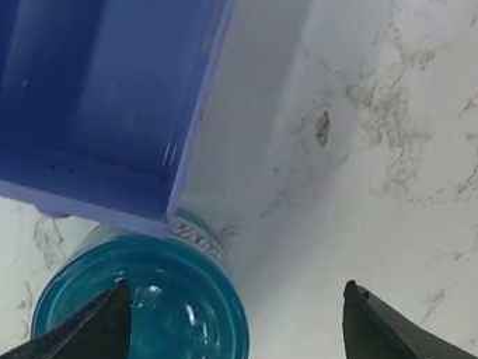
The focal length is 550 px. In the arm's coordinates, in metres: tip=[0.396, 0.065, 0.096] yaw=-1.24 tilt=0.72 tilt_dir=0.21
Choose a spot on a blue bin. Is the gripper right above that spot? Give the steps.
Blue bin: pixel (79, 4)
Going straight down, the gripper lands at: (232, 288)
Error right in the picture: about -0.050 m
Error up in the picture: about 0.093 m
Picture right, in the arm's axes = (cos(yaw), sin(yaw)) = (cos(-1.24), sin(-1.24)) = (0.325, -0.946)
Picture up, in the arm's axes = (-sin(yaw), cos(yaw)) = (0.946, 0.325)
Move = error right * picture right + error up * picture up = -0.050 * (0.325, -0.946) + 0.093 * (0.946, 0.325) = (0.072, 0.078) m
Target = tip + move = (0.396, 0.065) + (0.072, 0.078) = (0.468, 0.143) m
Length of the move = sqrt(0.072^2 + 0.078^2) = 0.106 m
Lined up (within 0.02 m)? 0.106 >= 0.02, so no
